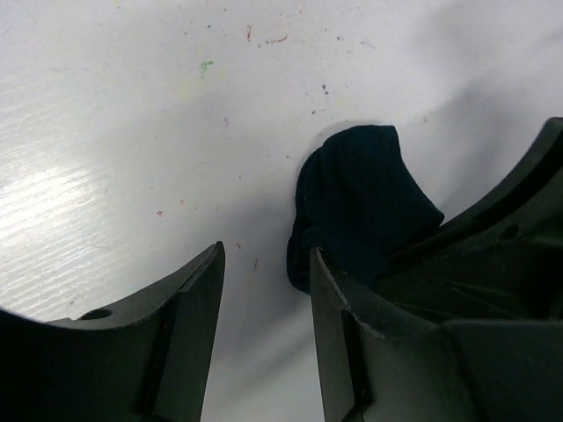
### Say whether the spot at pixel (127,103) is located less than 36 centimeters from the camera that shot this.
yep

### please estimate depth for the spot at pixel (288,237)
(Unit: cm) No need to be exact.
19 centimeters

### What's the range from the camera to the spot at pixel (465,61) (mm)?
241 millimeters

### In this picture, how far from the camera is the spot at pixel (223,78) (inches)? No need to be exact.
7 inches

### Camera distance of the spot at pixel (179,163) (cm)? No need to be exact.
17 centimeters

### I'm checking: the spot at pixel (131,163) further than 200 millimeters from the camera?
nope

